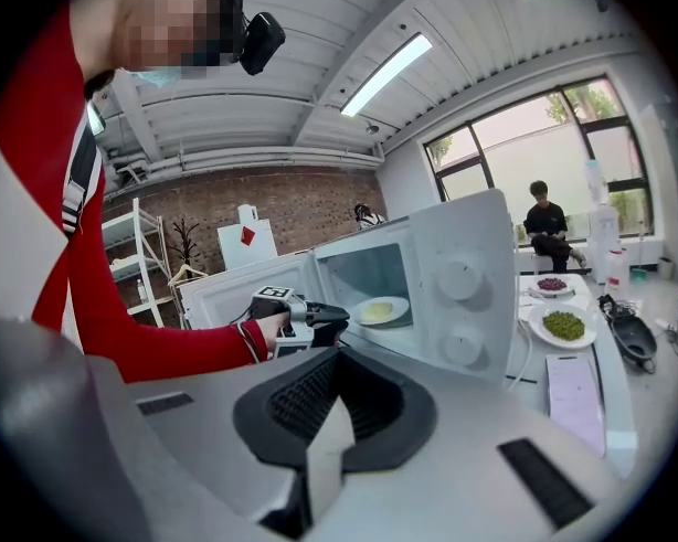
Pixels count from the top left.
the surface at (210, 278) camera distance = 328 mm
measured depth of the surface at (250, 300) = 373 mm
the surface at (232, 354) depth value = 201 mm
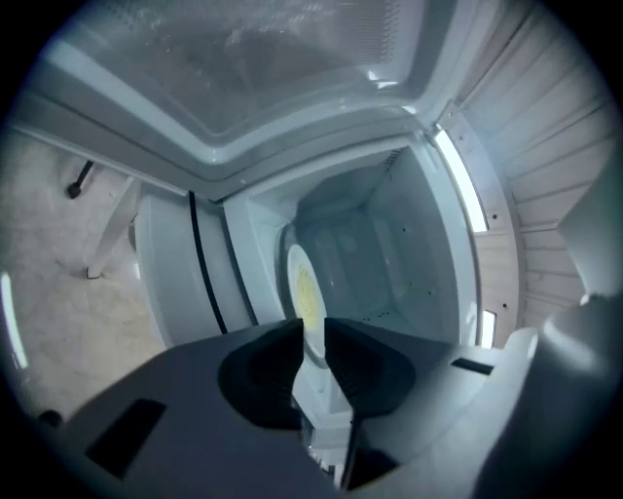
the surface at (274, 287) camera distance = 128 mm
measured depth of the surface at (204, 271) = 109 mm
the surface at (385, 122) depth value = 78 mm
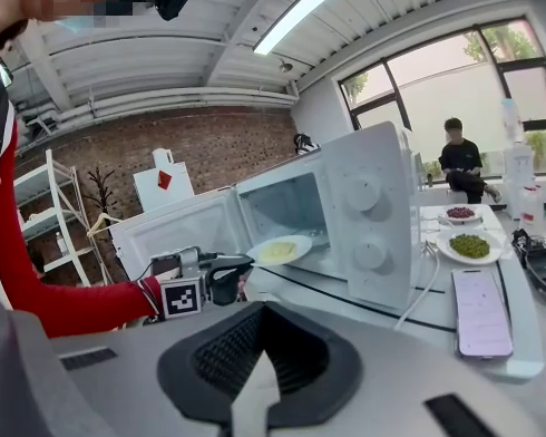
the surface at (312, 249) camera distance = 381 mm
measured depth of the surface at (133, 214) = 1617 mm
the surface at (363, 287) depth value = 215 mm
